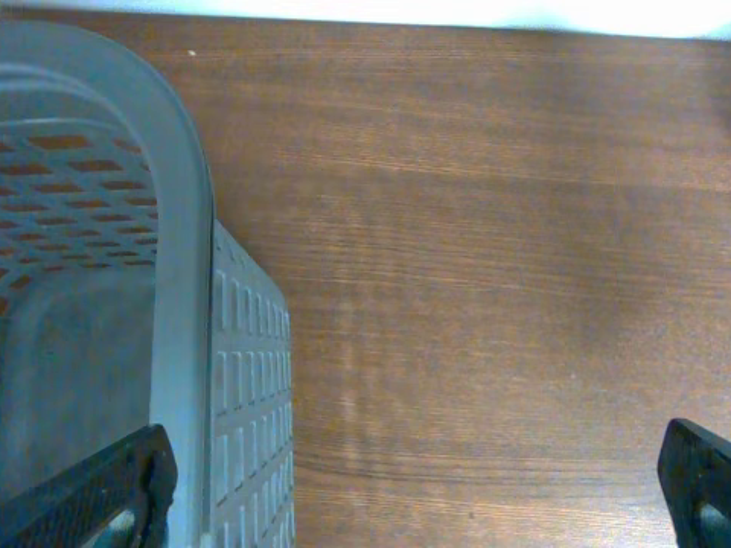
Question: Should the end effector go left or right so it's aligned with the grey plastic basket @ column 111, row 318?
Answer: left

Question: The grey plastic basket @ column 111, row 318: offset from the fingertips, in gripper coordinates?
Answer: 271 mm to the left, 151 mm down, 298 mm forward

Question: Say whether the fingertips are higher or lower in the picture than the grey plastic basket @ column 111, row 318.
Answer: lower

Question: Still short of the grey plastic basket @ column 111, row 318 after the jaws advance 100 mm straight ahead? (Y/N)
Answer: Y

